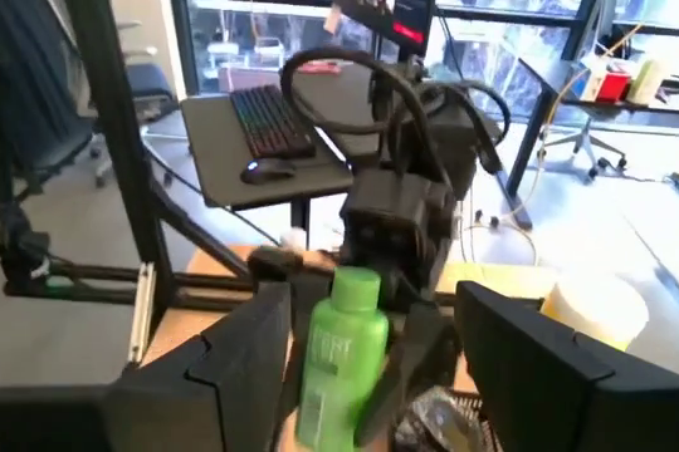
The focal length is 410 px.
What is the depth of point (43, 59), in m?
2.404
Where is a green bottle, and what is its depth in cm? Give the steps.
Location: (348, 332)
Endpoints: (307, 354), (381, 366)
Size in pixels = sqrt((381 - 307)^2 + (366 - 354)^2) = 75 px
True size: about 3.7 cm
Distance = focal length * true size / size in pixels = 410 * 3.7 / 75 = 20.2 cm
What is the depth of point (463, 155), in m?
0.275
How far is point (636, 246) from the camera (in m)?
2.400
